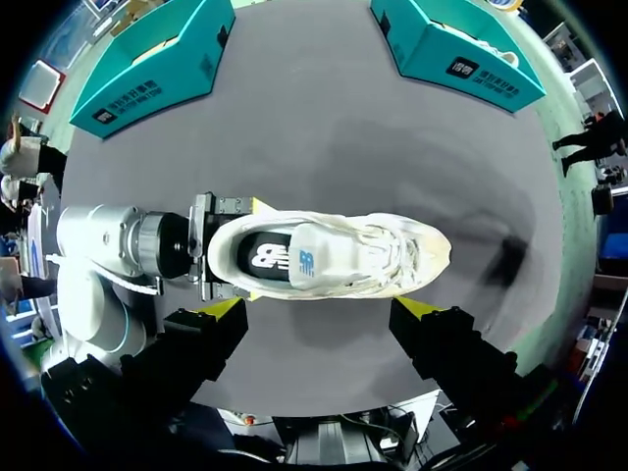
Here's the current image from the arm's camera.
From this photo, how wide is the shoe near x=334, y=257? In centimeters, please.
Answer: About 8.1 cm, judging by the image.
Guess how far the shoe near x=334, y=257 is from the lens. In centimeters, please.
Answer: Maybe 20.1 cm.
